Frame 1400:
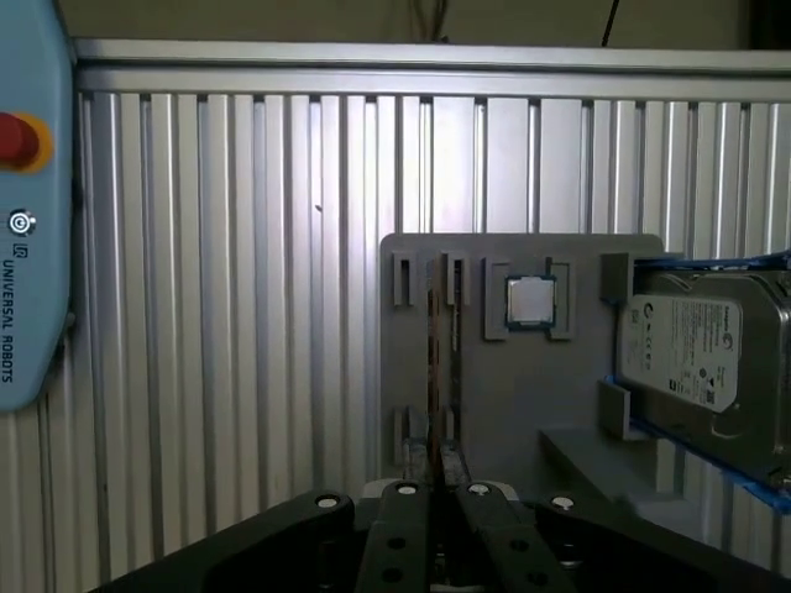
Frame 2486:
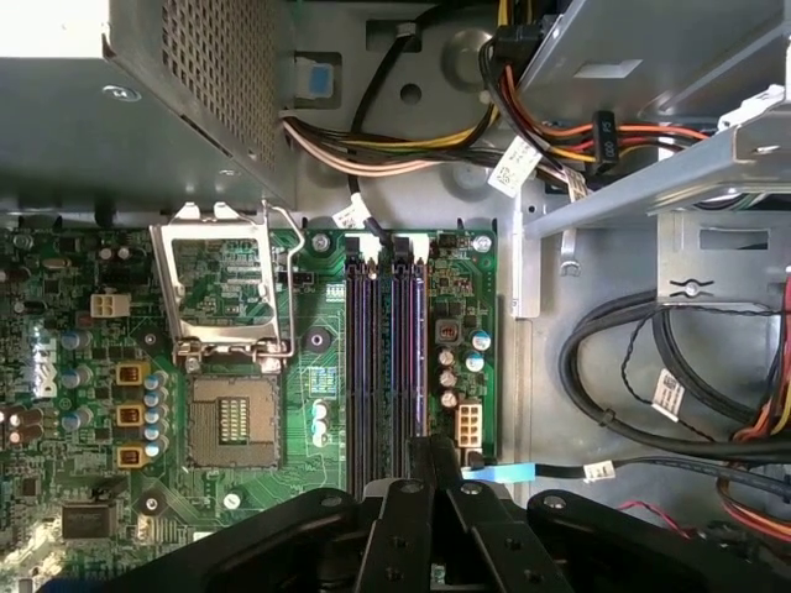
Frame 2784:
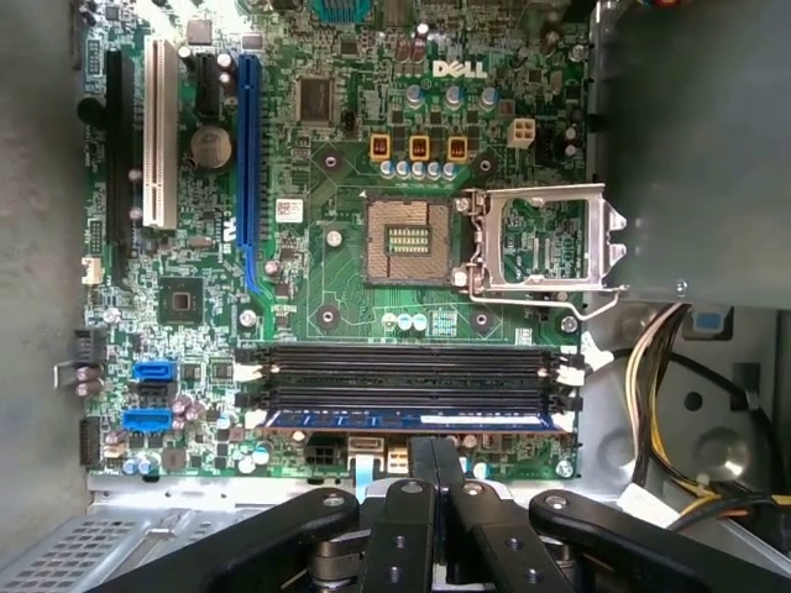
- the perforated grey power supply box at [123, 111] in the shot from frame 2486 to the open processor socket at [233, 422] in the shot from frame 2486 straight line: 154 millimeters
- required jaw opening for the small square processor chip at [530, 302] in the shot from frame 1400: 34 millimeters
